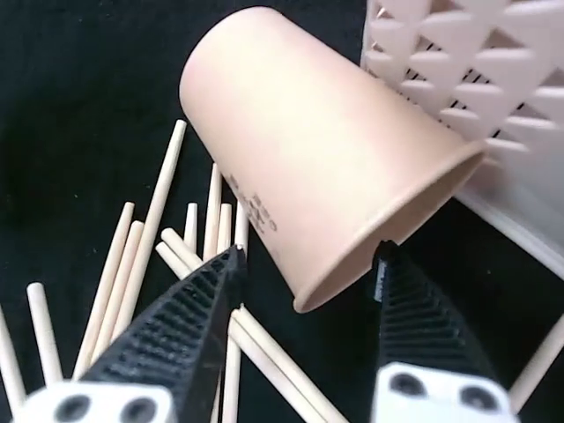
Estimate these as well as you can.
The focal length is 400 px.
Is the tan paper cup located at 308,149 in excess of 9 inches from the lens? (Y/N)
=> N.
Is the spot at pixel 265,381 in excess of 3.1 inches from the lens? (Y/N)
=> Y.
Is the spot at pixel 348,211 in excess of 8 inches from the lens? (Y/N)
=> N.
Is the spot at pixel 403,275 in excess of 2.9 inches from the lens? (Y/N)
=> Y.
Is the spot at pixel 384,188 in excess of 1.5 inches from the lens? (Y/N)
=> Y.
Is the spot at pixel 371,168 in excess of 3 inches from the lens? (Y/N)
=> Y.
